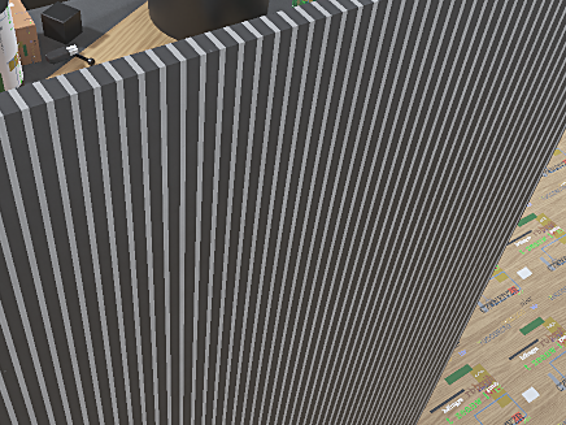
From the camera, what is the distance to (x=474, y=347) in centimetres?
189.3

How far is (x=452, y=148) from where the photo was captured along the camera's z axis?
79.8 cm

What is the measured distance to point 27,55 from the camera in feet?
3.646

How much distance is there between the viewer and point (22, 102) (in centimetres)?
44.7

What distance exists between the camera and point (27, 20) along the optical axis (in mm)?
1089

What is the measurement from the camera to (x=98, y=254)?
569mm

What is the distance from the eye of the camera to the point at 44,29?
1160mm
